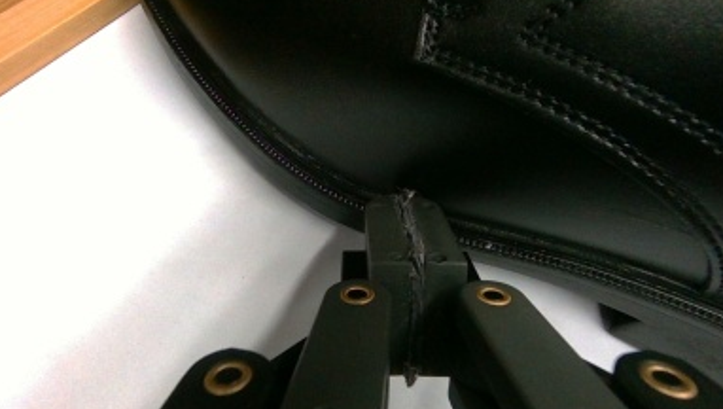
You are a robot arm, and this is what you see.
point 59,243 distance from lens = 12 centimeters.
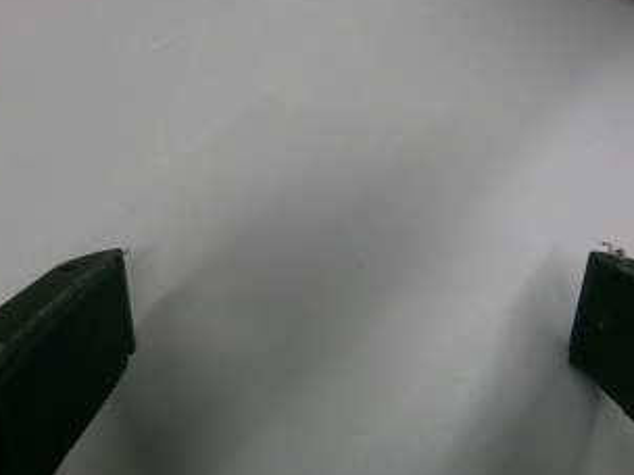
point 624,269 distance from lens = 8 centimeters.
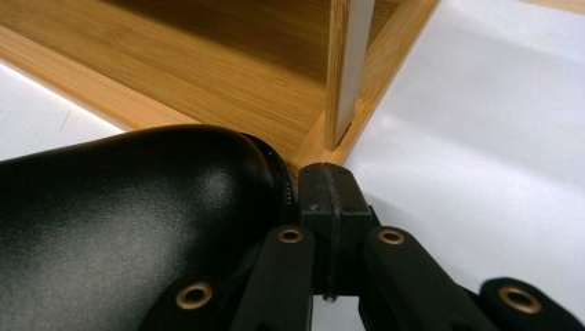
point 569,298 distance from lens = 11 centimeters.
